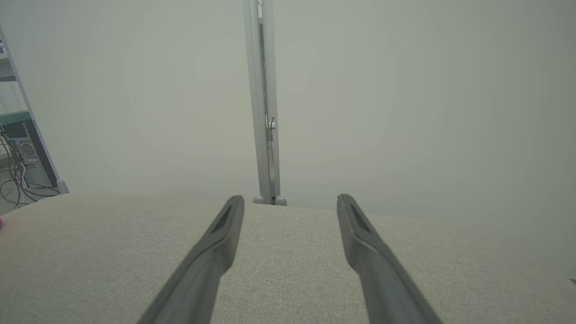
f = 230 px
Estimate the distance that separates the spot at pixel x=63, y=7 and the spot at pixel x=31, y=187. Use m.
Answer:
My estimate is 1.264 m.
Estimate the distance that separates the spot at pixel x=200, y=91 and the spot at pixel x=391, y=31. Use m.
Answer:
My estimate is 0.539 m.
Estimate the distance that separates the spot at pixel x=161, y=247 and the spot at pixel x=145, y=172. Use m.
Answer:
My estimate is 0.640 m.
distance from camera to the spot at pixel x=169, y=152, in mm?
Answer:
799 mm or so.
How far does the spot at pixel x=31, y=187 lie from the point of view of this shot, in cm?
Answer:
133.2 cm or so.
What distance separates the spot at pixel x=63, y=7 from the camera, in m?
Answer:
0.689 m from the camera.
